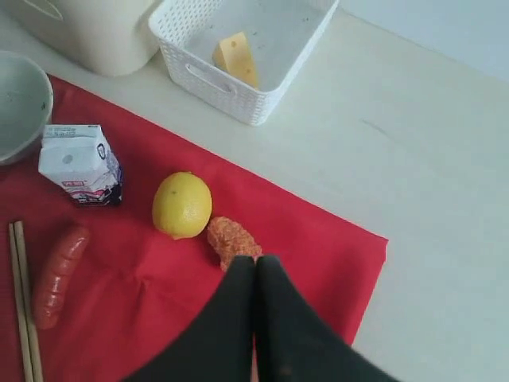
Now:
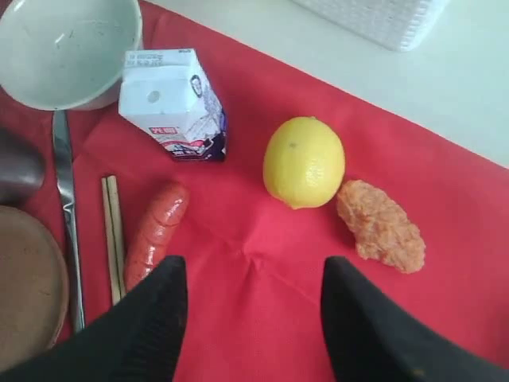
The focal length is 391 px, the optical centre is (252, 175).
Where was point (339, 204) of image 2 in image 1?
[208, 234]
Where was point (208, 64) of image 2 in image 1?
[108, 130]
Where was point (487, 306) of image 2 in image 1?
[306, 299]
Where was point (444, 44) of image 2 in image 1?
[279, 123]
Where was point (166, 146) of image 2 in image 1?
[73, 194]
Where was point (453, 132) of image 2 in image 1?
[285, 182]
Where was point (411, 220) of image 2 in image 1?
[257, 242]
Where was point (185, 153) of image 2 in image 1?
[88, 200]
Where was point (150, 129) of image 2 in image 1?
[63, 182]
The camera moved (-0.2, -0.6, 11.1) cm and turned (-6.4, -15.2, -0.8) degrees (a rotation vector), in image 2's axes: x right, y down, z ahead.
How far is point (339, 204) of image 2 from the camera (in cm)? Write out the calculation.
Same point in image 1: (208, 234)
Lens distortion: small
With the camera's turn undone = (208, 234) rotated by (6.4, 15.2, 0.8) degrees = (312, 190)
Shift in x = 312 - 339 = -27 px
Pixels from centre = 312 - 252 = 60 px
Depth = (focal length * move right - pixels from centre * move ahead) / shift = (391 * (-0.2) - 60 * 11.1) / (-27) = (-78.2 - 666) / (-27) = -744.2 / (-27) = 27.6 cm
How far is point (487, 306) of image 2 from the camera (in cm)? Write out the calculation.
Same point in image 1: (306, 299)
Lens distortion: small
With the camera's turn undone = (306, 299) rotated by (6.4, 15.2, 0.8) degrees = (414, 261)
Shift in x = 414 - 487 = -73 px
Pixels from centre = 414 - 252 = 162 px
Depth = (focal length * move right - pixels from centre * move ahead) / shift = (391 * (-0.2) - 162 * 11.1) / (-73) = (-78.2 - 1798.2) / (-73) = -1876.4 / (-73) = 25.7 cm
